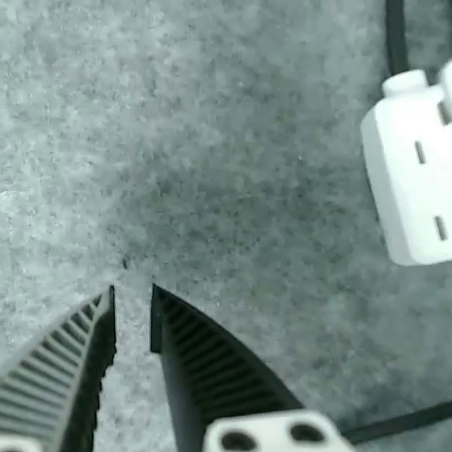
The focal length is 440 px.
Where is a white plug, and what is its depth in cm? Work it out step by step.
Pixel: (422, 155)
Edges: (420, 70), (420, 263)
Size in the image = 263 - 70 = 193 px
True size ≈ 5.9 cm
Depth = focal length · true size / size in the image = 440 · 5.9 / 193 = 13.5 cm
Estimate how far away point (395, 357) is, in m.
0.146
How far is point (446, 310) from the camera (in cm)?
14.4
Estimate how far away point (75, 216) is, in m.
0.155
